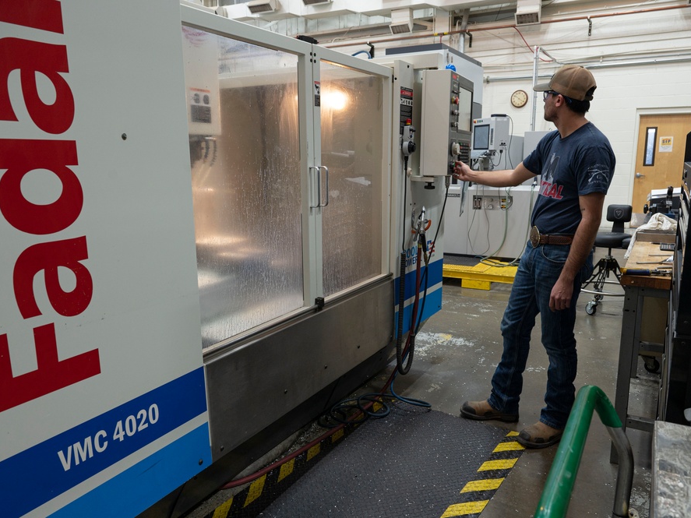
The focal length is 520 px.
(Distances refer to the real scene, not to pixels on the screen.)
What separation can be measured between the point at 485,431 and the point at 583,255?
0.95 metres

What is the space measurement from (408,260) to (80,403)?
73.9 inches

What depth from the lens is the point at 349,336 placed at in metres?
2.37

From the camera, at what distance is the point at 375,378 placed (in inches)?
117

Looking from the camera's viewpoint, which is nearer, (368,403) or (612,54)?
(368,403)

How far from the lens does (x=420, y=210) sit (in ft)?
9.33

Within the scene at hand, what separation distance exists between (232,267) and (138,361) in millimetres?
574

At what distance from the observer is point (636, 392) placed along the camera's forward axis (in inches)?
110

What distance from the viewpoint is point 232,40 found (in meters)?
1.69

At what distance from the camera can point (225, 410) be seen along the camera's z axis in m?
1.68

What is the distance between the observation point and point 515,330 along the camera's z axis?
2326 millimetres

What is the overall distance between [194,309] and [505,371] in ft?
5.05

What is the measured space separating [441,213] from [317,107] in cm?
132

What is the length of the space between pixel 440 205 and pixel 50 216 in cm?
233

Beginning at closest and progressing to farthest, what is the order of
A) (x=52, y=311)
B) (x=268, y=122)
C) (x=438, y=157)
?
(x=52, y=311) → (x=268, y=122) → (x=438, y=157)

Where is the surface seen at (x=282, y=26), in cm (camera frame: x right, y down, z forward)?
(-98, -362, 806)

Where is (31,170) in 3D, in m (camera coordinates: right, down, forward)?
(-0.64, -0.18, 1.06)

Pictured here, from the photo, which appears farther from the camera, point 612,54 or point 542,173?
point 612,54

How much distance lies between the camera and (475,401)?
2.60m

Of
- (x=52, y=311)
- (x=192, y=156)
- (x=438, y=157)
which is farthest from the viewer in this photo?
(x=438, y=157)

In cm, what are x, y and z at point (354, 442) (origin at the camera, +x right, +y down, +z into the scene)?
(4, 81, 230)

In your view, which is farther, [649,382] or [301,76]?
[649,382]

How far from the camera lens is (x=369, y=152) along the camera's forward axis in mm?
2518
